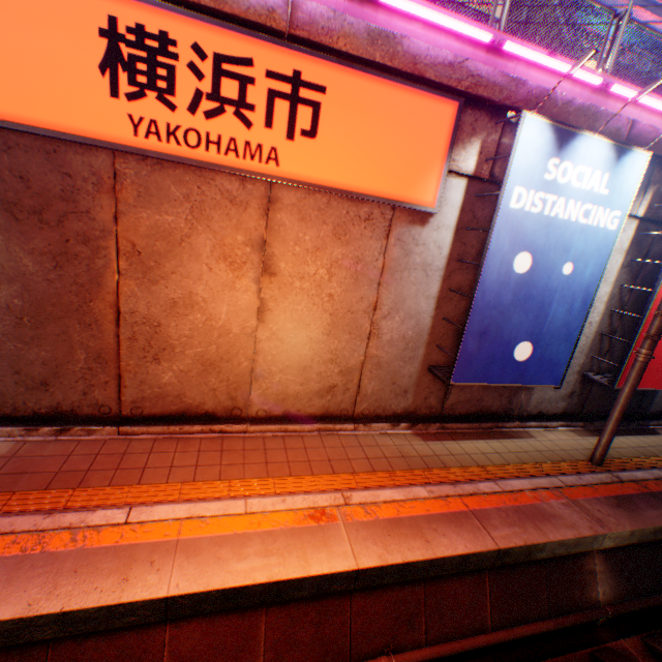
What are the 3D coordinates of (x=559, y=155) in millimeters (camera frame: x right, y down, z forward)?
(3545, -2725, 5145)

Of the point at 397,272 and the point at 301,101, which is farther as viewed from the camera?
the point at 397,272

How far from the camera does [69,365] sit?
16.2 ft

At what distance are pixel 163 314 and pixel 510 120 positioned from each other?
6.37 meters

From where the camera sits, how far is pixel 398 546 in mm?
4160

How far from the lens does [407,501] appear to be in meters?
4.93

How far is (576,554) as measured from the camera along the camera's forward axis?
503 centimetres

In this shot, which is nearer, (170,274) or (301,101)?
(301,101)

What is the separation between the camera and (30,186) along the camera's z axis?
13.7ft

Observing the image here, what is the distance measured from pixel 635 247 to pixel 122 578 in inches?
403

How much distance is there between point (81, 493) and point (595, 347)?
999 cm

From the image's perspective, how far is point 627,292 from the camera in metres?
7.36

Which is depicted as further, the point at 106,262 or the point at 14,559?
the point at 106,262

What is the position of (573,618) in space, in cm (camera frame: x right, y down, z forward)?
(339, 401, 462)

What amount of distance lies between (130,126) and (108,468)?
14.9 ft

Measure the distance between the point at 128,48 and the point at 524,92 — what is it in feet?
18.3

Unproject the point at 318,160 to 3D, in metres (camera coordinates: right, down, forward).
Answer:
(-0.19, -2.46, 4.79)

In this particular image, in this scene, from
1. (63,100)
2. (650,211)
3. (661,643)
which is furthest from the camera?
(650,211)

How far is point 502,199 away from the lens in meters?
5.13

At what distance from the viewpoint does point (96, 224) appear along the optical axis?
4.48 m

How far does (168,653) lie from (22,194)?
5535mm

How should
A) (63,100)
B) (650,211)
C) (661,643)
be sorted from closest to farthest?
(63,100) → (661,643) → (650,211)

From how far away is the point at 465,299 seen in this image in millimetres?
6344
